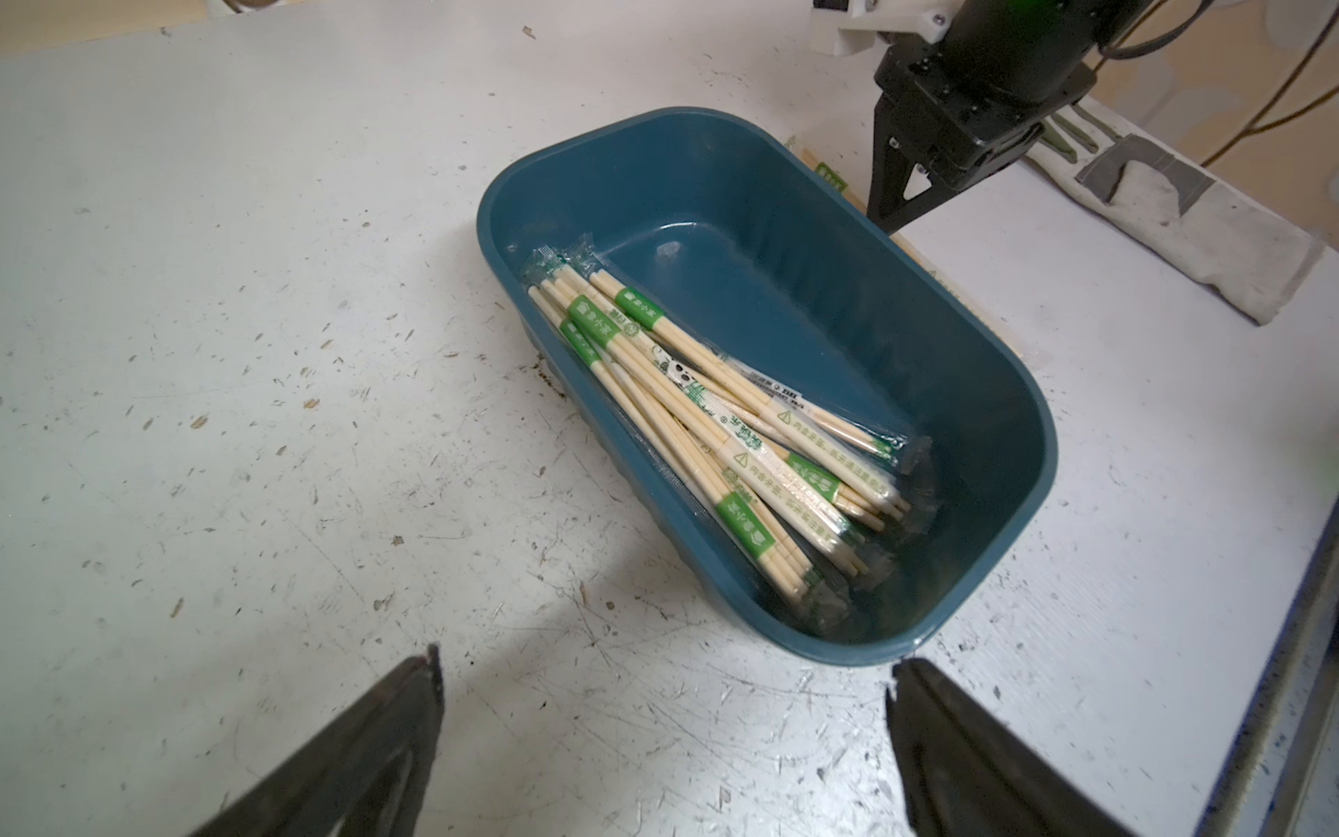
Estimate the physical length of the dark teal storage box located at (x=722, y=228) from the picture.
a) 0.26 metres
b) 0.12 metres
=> a
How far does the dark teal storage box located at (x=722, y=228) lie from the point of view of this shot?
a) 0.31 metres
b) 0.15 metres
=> a
